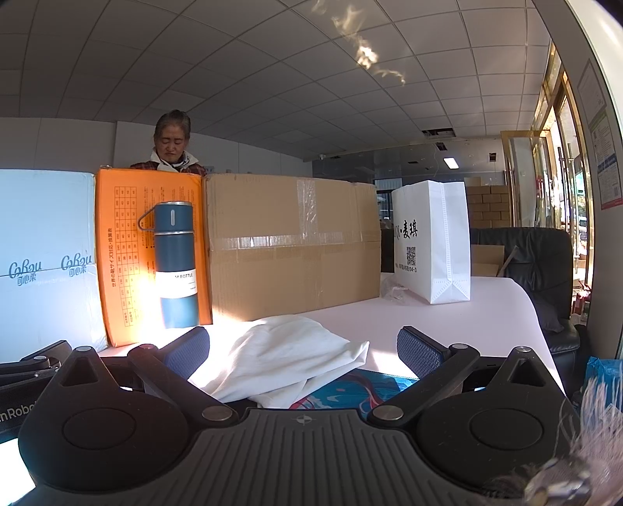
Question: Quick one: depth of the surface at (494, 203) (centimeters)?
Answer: Approximately 442.1 centimeters

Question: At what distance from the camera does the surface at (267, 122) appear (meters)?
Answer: Approximately 4.043 meters

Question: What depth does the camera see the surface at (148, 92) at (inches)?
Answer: Approximately 102.7 inches

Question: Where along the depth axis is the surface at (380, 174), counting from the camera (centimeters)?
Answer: Approximately 639.1 centimeters

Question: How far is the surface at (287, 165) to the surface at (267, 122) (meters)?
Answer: Approximately 1.710 meters

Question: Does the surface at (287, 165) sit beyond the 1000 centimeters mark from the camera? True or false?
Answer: False

